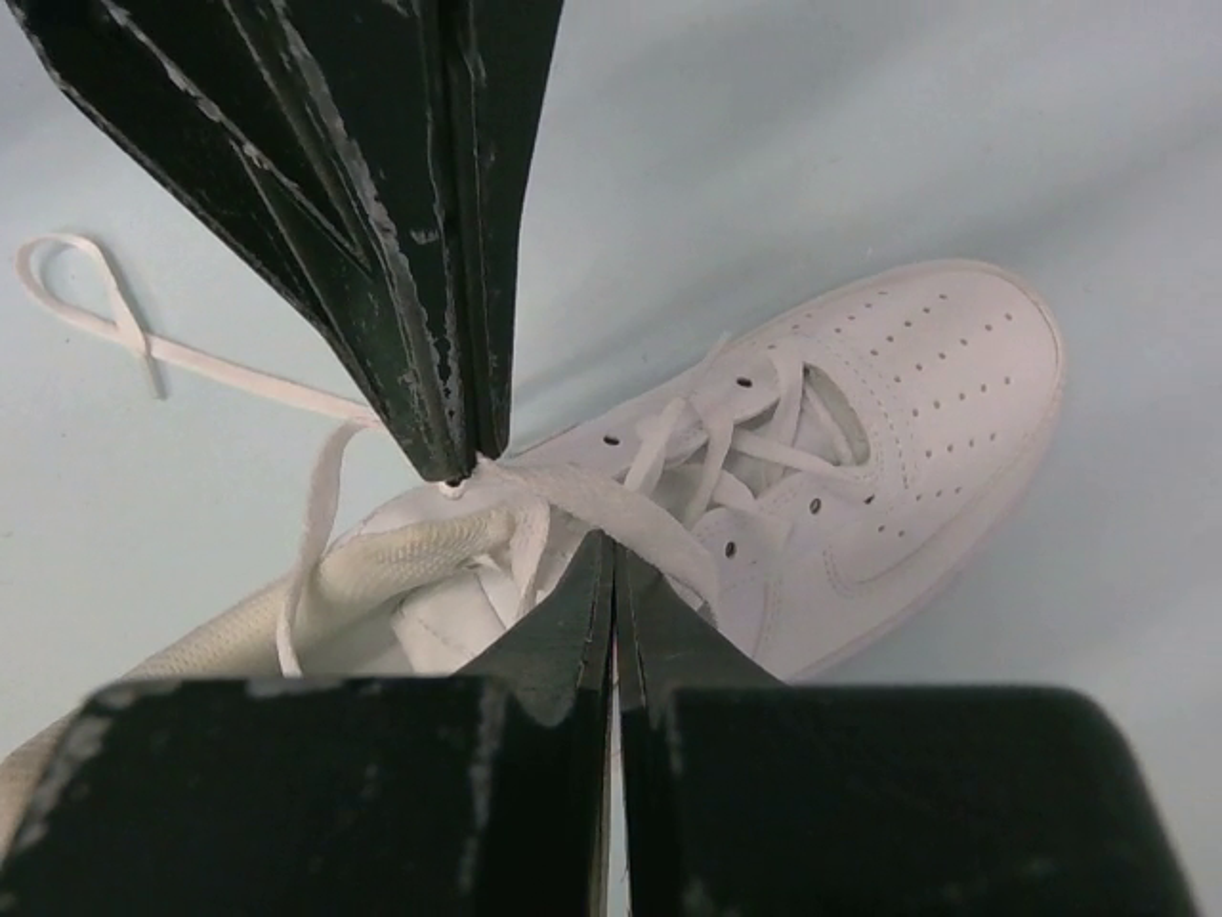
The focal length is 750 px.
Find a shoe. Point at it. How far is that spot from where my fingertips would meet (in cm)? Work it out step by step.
Where the fingertips would meet: pixel (613, 548), depth: about 14.9 cm
Shoe: pixel (821, 472), depth: about 17.7 cm
Forward = object depth - fingertip depth = 17.7 - 14.9 = 2.8 cm
Right of the fingertips: about 4.9 cm
Down from the fingertips: about -1.5 cm
Total distance = sqrt(forward^2 + right^2 + down^2) = sqrt(2.8^2 + 4.9^2 + (-1.5)^2) = 5.8 cm
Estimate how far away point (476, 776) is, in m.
0.033
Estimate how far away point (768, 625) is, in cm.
18.8
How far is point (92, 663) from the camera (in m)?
0.269
